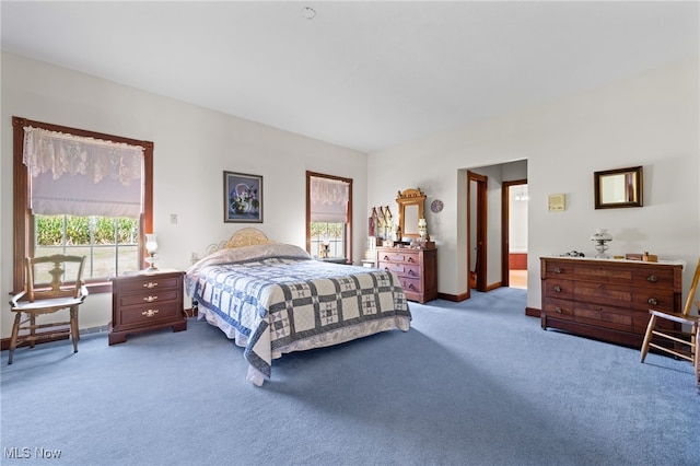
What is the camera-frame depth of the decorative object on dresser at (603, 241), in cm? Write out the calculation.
Edge pixels: (602, 228), (601, 258)
Physical size across the line of sight ≈ 34.1 cm
Size in pixels = sqrt((602 - 601)^2 + (258 - 228)^2) = 30 px
Focal length ≈ 300 px
Depth = focal length * physical size / size in pixels = 300 * 34.1 / 30 = 341.0 cm
